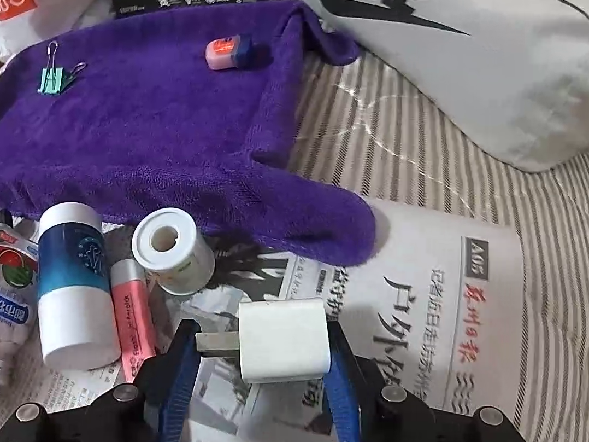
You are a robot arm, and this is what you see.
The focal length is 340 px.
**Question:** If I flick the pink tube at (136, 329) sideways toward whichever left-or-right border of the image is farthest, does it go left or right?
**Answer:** right

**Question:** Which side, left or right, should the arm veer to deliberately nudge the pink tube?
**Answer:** left

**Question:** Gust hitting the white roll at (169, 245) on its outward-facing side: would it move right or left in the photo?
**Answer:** right

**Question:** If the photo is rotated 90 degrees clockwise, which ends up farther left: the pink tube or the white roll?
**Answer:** the pink tube

